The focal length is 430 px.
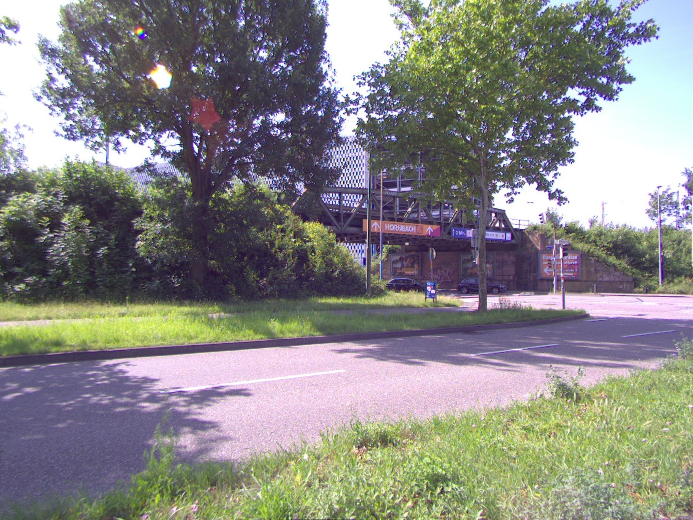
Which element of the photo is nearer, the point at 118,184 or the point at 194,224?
the point at 194,224

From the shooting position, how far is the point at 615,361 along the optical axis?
7728 mm

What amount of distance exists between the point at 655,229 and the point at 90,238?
200ft

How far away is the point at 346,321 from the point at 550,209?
45.7 meters

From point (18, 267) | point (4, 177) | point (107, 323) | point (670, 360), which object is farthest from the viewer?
point (4, 177)

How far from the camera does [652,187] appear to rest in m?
54.6

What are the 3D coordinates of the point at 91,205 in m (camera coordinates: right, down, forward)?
(-13.75, -2.81, 22.34)

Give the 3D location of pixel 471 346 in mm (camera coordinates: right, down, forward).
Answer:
(2691, 1801, 9314)

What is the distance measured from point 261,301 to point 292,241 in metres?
6.14

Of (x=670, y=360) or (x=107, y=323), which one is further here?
(x=107, y=323)

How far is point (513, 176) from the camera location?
20.3 meters

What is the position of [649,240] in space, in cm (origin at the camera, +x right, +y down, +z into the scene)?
(3449, -209, 5045)

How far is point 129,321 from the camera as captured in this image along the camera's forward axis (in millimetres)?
10205

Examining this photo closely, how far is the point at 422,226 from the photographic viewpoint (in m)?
40.4

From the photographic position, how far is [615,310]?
2023 centimetres

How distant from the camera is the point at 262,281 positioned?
75.4ft

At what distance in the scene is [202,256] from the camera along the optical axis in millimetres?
19704

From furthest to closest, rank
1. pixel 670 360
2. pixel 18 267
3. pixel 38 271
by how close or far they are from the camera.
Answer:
pixel 38 271 → pixel 18 267 → pixel 670 360

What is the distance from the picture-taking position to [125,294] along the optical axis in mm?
18677

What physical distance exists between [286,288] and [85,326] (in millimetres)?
13929

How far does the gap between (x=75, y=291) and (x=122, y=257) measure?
10.6 ft

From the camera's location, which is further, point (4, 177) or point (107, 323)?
point (4, 177)

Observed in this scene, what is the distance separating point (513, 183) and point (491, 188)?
49.1 inches
